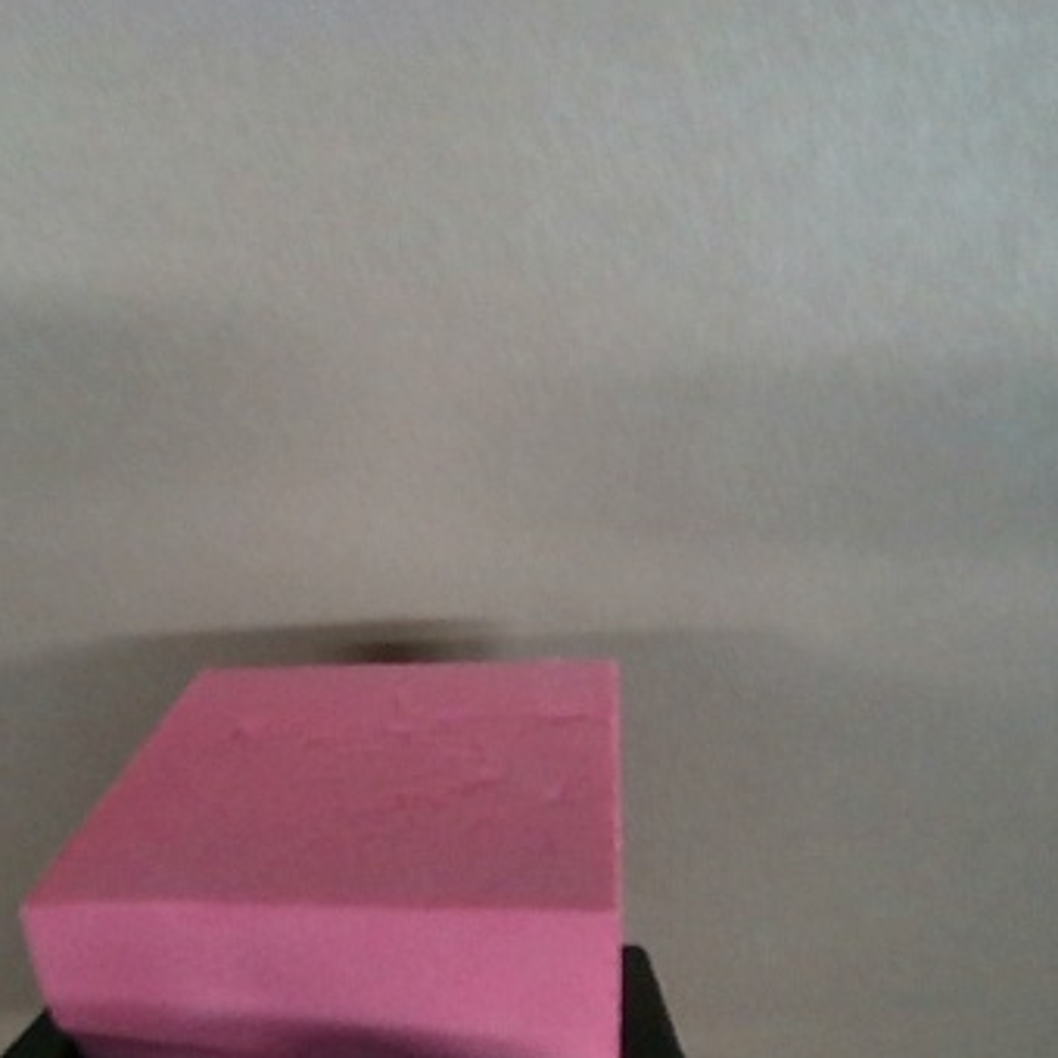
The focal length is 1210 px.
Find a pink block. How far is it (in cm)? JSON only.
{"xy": [328, 928], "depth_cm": 11.3}
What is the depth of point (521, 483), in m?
0.20
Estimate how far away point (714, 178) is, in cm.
18.4
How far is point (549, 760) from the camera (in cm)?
13.8
